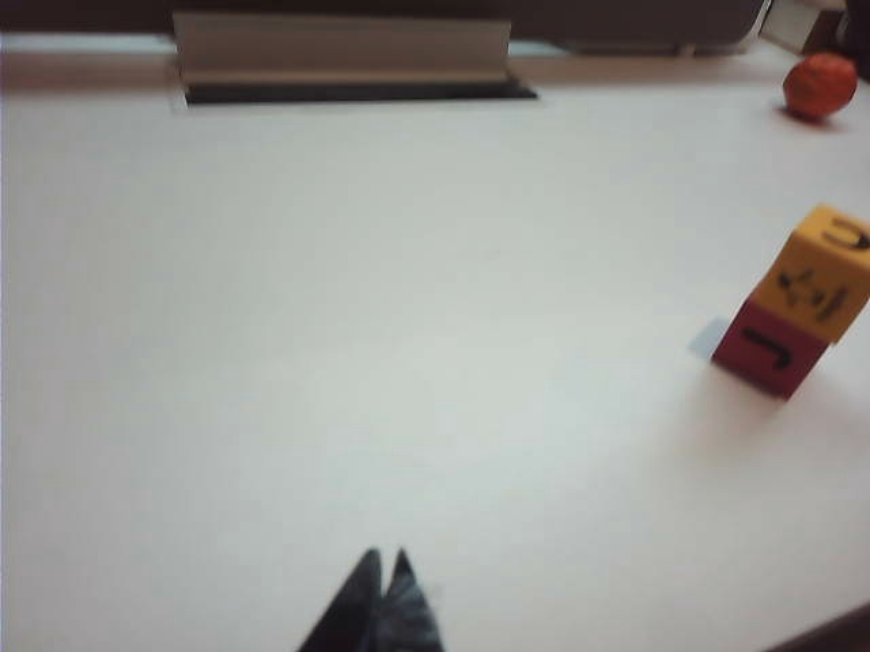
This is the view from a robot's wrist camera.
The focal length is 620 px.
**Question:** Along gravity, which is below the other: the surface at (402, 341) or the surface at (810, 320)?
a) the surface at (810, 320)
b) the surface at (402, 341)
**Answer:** b)

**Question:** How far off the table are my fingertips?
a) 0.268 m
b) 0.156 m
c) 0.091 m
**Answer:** b)

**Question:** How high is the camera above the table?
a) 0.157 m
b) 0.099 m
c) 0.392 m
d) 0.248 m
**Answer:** d)

